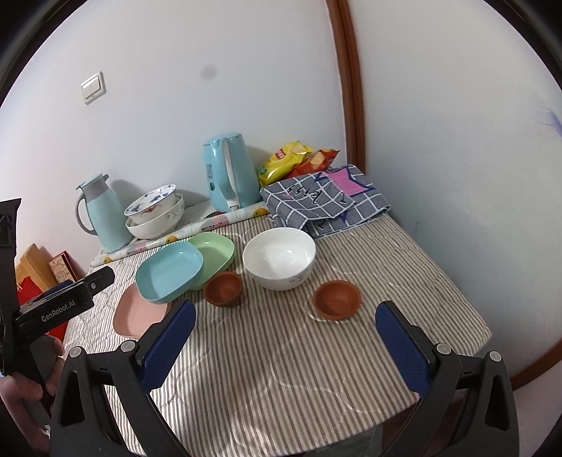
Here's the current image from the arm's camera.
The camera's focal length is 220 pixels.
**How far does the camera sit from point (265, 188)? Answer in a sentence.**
I'd estimate 20.4 inches.

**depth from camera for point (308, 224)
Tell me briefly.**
Roughly 18.3 inches.

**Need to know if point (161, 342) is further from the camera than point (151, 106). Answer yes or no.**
no

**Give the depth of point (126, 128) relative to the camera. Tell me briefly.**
Estimated at 18.5 inches.

